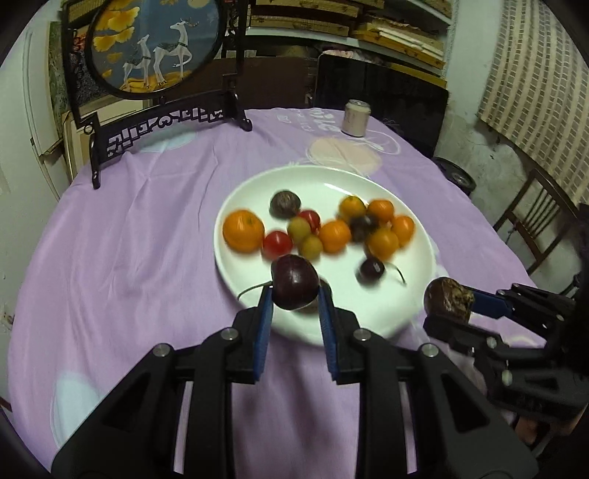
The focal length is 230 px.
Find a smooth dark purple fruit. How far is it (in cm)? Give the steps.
Pixel: (294, 282)
Endpoints: (294, 254), (296, 310)
Size in pixels = sqrt((296 - 294)^2 + (310 - 254)^2) = 56 px
Real size ≈ 2.9 cm
Depth = focal length * real size / size in pixels = 230 * 2.9 / 56 = 11.9 cm
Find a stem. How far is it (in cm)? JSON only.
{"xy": [401, 274], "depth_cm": 23.9}
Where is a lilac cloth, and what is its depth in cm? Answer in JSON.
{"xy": [129, 240], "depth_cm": 23.5}
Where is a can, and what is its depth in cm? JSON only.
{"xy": [355, 118], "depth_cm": 49.2}
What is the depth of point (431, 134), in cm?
126.7
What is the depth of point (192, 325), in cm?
18.4
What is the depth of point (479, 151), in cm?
106.5
